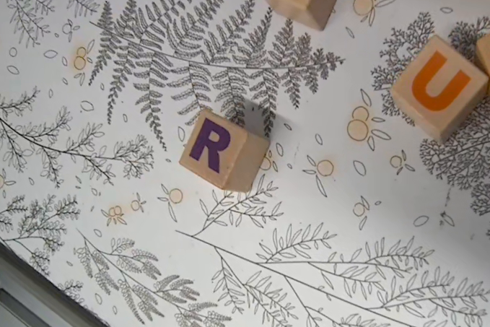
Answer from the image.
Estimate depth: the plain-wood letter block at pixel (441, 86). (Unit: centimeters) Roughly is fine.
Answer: Depth: 21 cm.
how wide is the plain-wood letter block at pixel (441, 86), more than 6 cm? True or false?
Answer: False
